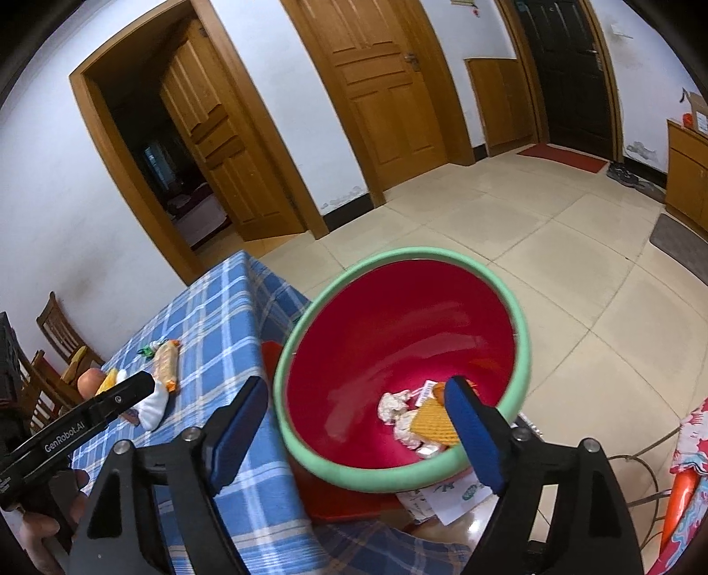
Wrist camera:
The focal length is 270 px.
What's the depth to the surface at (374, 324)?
36.1 centimeters
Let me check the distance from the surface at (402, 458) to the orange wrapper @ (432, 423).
7.3 centimeters
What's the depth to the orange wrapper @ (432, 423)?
34.6 centimeters
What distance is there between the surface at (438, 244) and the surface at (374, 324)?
99.8 centimeters
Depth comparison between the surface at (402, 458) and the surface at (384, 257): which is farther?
The surface at (402, 458)
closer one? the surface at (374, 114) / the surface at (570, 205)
The surface at (570, 205)
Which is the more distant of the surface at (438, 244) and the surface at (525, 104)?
The surface at (525, 104)
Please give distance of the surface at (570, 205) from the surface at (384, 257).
147.0 centimeters
